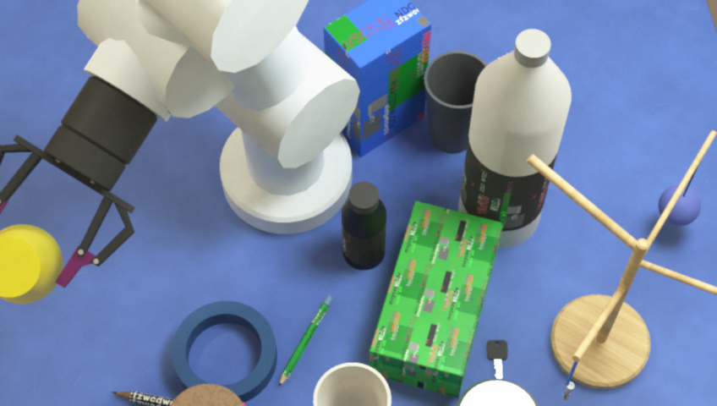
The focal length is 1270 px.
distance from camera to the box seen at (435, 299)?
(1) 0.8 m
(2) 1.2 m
(2) 1.2 m
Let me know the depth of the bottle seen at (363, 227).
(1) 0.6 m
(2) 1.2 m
(2) 1.2 m
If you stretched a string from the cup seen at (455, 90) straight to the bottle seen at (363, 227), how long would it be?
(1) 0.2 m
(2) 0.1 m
(1) 0.2 m
